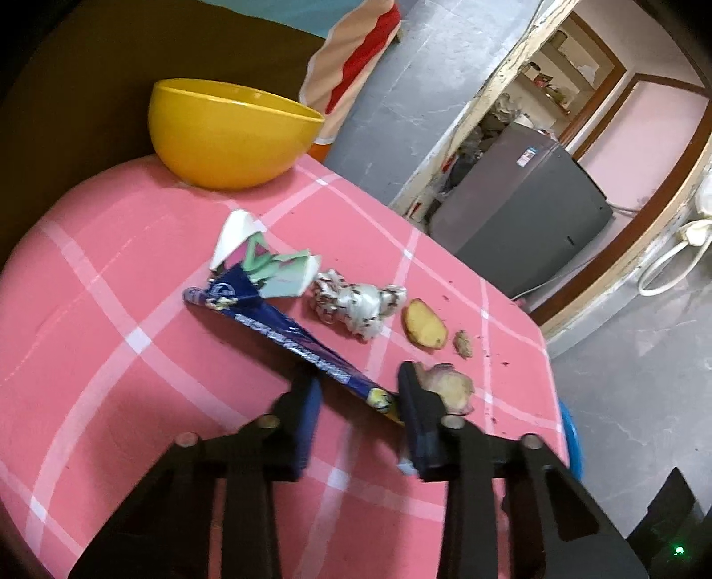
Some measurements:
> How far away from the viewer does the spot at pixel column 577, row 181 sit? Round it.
73 centimeters
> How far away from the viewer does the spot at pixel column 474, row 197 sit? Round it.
111 centimeters
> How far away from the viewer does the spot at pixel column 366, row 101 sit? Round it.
48 centimeters
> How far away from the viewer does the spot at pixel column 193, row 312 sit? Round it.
11 centimeters
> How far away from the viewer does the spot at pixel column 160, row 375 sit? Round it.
9 centimeters
